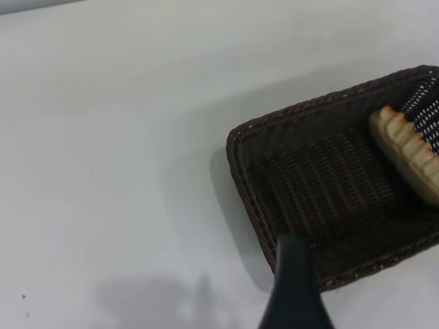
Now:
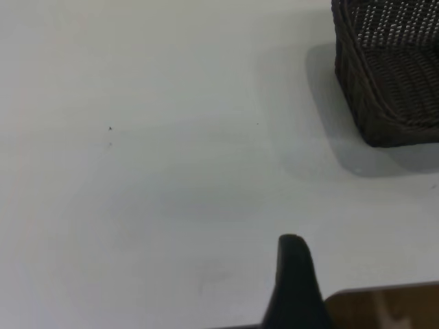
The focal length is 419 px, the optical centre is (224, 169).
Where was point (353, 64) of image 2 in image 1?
[253, 221]
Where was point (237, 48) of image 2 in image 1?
[140, 164]
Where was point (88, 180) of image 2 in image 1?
out of view
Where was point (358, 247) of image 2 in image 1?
out of view
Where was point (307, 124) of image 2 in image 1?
[220, 244]
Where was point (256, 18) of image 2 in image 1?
[153, 122]
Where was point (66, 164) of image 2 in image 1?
out of view
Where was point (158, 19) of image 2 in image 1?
[48, 142]
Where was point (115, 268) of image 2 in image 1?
out of view
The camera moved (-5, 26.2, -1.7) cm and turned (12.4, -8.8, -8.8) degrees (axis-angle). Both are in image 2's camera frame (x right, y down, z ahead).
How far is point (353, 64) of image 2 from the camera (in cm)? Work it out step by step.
Same point in image 1: (253, 221)
Lens distortion: small
Without the rotation = (253, 221) rotated by (-12.4, 8.8, 8.8) degrees = (306, 329)
Shift in y = 329 − 64 = 265 px
Pixels from centre = 329 − 169 = 160 px
Depth = (focal length × move down − pixels from centre × move ahead) ÷ shift = (419 × 26.2 − 160 × (-1.7)) ÷ 265 = (10977.8 − (-272)) ÷ 265 = 11249.8 ÷ 265 = 42.5 cm
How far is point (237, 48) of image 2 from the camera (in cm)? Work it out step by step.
Same point in image 1: (140, 164)
Lens distortion: small
Without the rotation = (140, 164) rotated by (-12.4, 8.8, 8.8) degrees = (199, 247)
Shift in y = 247 − 48 = 199 px
Pixels from centre = 247 − 169 = 78 px
Depth = (focal length × move down − pixels from centre × move ahead) ÷ shift = (419 × 26.2 − 78 × (-1.7)) ÷ 199 = (10977.8 − (-132.6)) ÷ 199 = 11110.4 ÷ 199 = 55.8 cm
